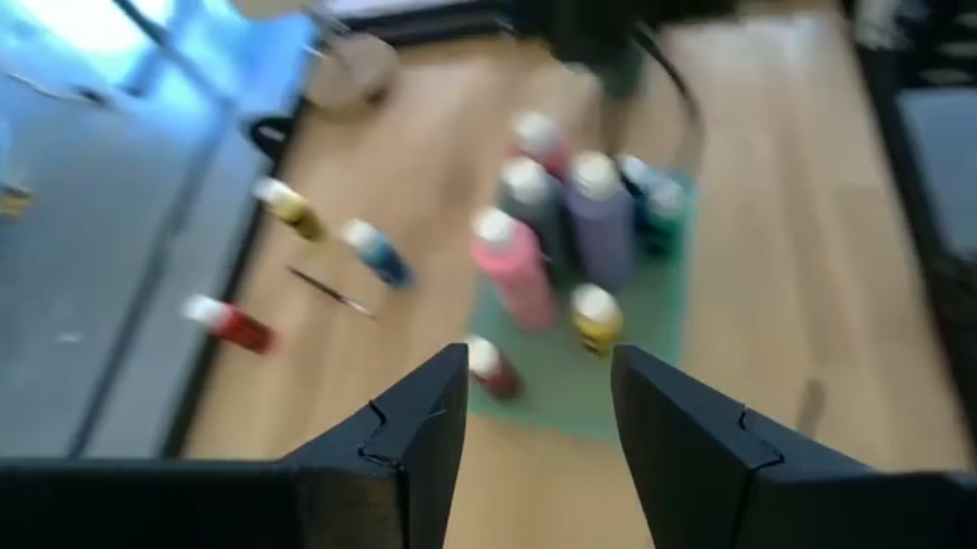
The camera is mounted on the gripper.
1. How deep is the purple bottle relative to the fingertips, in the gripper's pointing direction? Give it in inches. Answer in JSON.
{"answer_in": 10.8}
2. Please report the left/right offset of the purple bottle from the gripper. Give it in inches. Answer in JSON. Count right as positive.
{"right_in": 2.7}
